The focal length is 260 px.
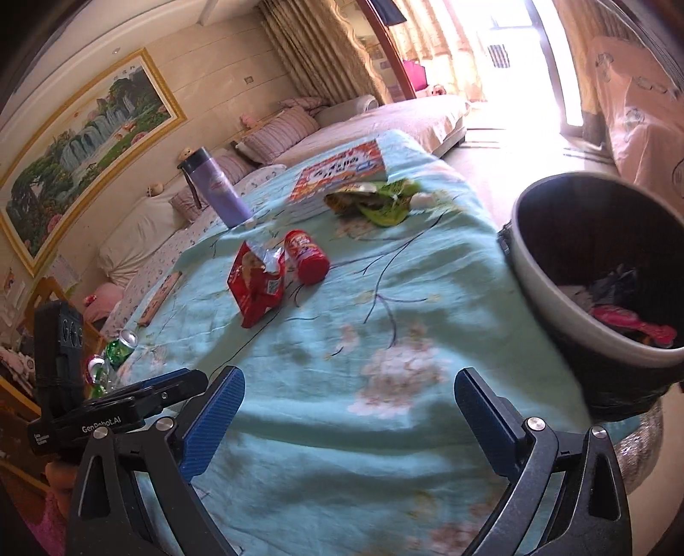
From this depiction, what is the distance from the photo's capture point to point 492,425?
2.87 inches

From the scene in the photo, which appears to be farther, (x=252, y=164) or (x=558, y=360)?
(x=252, y=164)

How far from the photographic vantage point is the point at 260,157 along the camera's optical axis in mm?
1918

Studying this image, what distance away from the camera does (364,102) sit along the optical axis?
1856 mm

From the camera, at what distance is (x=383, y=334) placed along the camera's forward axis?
0.612 ft

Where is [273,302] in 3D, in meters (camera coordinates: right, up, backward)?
(-0.072, -0.008, -0.251)

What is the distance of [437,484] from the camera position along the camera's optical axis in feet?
0.333

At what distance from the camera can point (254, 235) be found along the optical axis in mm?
430

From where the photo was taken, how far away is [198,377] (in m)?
0.170

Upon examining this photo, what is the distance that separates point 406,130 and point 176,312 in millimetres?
1289

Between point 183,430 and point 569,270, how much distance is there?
340mm

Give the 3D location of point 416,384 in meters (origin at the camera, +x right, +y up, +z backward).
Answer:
(0.040, -0.053, -0.144)

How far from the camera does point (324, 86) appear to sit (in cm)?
210.1

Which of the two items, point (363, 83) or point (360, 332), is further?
point (363, 83)

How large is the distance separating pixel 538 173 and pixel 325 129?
1659mm

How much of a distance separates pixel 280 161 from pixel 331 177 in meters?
1.691

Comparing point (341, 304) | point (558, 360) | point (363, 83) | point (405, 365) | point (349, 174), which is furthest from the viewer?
point (363, 83)
